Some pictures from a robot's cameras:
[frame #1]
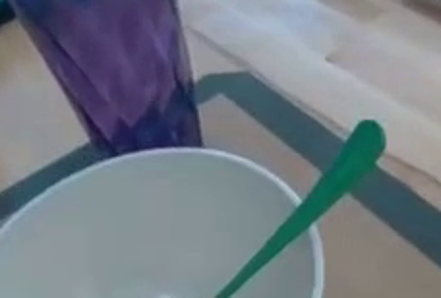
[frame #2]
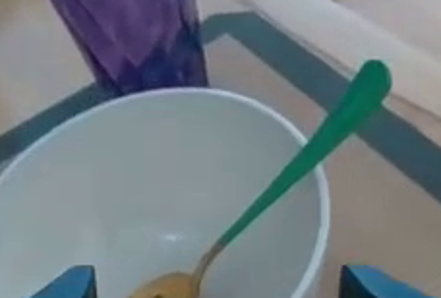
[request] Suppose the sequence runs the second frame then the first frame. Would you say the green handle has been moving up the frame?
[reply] no
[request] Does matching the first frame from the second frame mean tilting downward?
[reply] no
